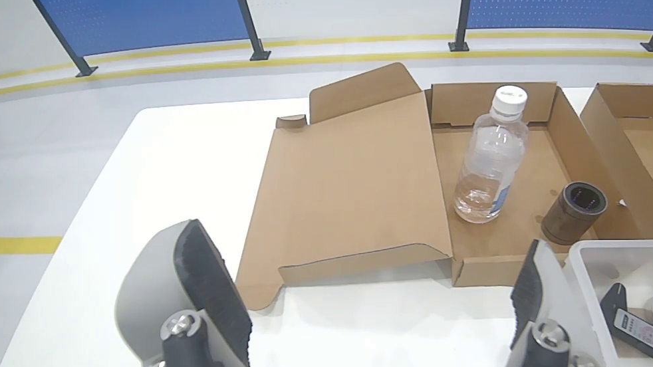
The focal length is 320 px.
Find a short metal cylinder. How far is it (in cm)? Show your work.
Position in the image: (580, 202)
Endpoints: (556, 199), (588, 227)
Span in the image = √((588 − 556)² + (227 − 199)²) = 43 px
Physical span ≈ 5.0 cm
Depth = focal length × physical span ÷ span in the image = 320 × 5.0 ÷ 43 = 37.2 cm
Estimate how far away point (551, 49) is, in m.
2.169
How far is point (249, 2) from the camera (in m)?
2.109
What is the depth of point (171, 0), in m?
2.071
